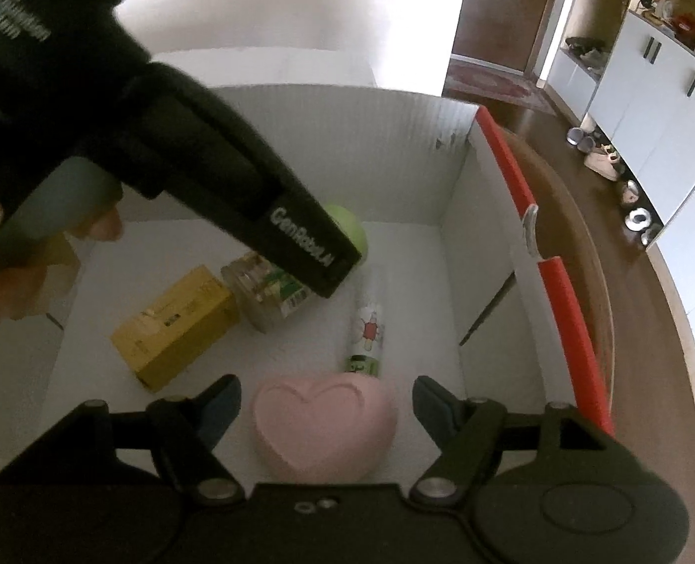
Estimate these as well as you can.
Q: Does the spot at pixel [447, 212] or the jar located at [277, 287] sit farther from the camera?
1: the jar located at [277, 287] 2: the spot at pixel [447, 212]
A: 2: the spot at pixel [447, 212]
Q: Does the round wooden table located at [574, 242] or the yellow carton located at [177, 324] sit farther from the camera?
1: the round wooden table 2: the yellow carton
A: 1: the round wooden table
Q: Does the pink heart-shaped block located at [325, 426] or the small white tube located at [367, 329] sit farther from the camera?
1: the pink heart-shaped block 2: the small white tube
A: 2: the small white tube
Q: Does the spot at pixel [532, 364] or the box located at [386, 136] sit farther from the camera?
1: the spot at pixel [532, 364] 2: the box located at [386, 136]
A: 2: the box located at [386, 136]
Q: Does the spot at pixel [448, 424] or the spot at pixel [229, 22] sit farther from the camera?
1: the spot at pixel [448, 424] 2: the spot at pixel [229, 22]
A: 2: the spot at pixel [229, 22]
Q: Does the spot at pixel [636, 422] or the spot at pixel [608, 378] sit farther from the camera?
1: the spot at pixel [636, 422] 2: the spot at pixel [608, 378]
A: 1: the spot at pixel [636, 422]
Q: What's the range from the camera to the spot at pixel [346, 339]?
1: 0.218 meters 2: 0.472 meters
A: 1: 0.218 meters
Q: What is the direct line distance between the small white tube located at [367, 329] and the jar located at [277, 287]?
1: 0.054 meters 2: 0.026 meters
A: 1: 0.054 meters
